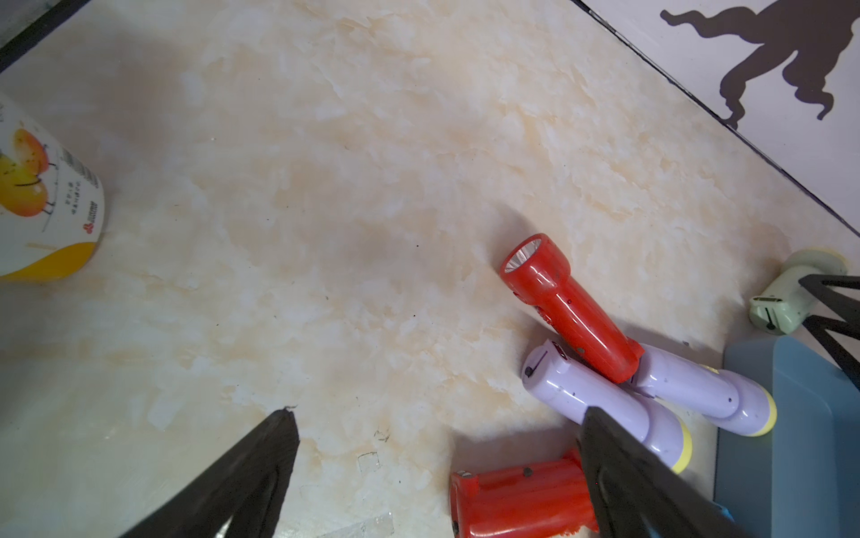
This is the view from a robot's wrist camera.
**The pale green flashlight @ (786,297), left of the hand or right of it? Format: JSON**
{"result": "right"}

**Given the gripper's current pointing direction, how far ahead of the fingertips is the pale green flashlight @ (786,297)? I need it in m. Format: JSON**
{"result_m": 0.190}

